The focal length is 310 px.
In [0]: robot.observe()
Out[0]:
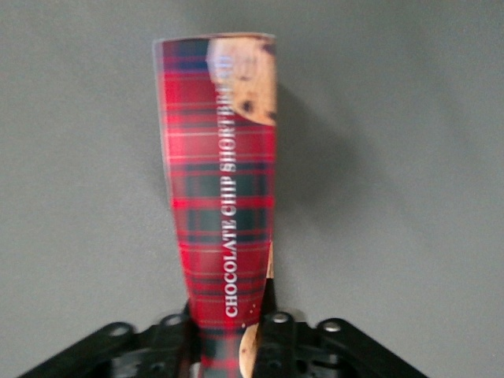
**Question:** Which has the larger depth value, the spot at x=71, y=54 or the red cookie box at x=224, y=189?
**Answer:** spot at x=71, y=54

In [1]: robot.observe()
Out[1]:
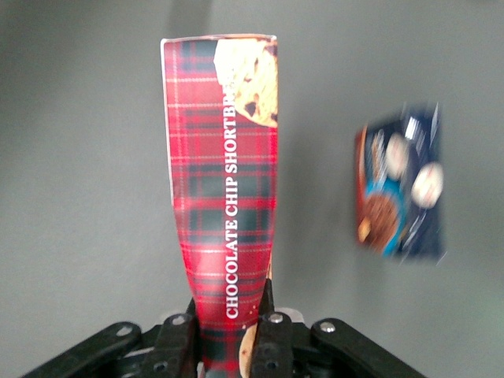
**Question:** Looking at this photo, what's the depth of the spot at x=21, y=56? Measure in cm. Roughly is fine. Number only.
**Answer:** 38

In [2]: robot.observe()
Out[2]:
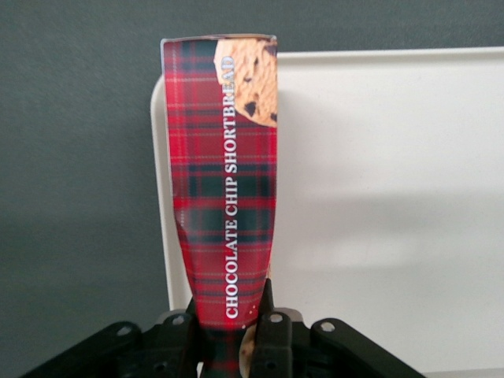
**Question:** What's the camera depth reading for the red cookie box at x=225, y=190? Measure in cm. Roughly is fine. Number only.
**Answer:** 11

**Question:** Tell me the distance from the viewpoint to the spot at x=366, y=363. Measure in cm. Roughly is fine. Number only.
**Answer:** 9

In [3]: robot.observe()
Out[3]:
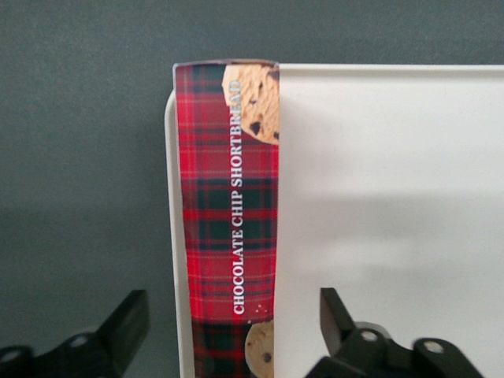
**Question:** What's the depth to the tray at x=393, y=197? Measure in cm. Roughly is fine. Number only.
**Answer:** 22

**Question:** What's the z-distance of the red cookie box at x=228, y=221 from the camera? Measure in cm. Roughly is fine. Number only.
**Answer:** 15

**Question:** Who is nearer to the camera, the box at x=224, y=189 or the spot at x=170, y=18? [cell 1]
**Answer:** box at x=224, y=189

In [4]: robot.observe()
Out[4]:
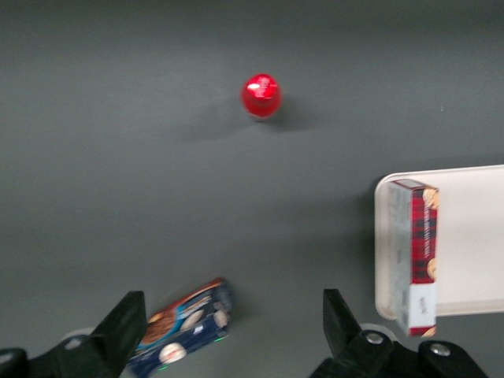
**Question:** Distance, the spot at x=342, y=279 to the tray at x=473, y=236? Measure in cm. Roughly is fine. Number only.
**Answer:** 24

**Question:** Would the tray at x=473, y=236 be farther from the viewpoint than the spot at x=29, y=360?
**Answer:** Yes.

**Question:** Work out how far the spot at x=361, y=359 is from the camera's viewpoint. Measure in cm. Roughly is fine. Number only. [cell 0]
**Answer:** 9

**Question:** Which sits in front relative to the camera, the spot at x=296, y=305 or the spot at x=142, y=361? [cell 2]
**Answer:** spot at x=142, y=361

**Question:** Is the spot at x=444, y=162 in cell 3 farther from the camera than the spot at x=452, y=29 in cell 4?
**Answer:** No.

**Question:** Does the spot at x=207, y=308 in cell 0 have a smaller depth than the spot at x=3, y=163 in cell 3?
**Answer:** Yes.

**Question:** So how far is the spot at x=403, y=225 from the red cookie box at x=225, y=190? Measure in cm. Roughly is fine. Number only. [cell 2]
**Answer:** 18

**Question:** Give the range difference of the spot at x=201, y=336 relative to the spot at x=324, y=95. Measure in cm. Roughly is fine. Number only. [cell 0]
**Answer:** -6

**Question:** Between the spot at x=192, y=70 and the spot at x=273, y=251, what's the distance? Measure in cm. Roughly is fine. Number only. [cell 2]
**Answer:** 16

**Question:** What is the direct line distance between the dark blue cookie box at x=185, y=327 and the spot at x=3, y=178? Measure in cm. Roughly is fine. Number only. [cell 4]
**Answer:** 39

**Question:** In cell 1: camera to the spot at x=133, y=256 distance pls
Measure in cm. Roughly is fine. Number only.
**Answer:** 39

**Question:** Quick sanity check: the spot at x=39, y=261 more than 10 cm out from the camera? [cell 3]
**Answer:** Yes.

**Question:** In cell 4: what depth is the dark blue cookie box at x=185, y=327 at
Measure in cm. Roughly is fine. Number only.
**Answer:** 47

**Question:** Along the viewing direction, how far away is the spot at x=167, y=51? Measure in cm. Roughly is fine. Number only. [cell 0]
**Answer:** 10

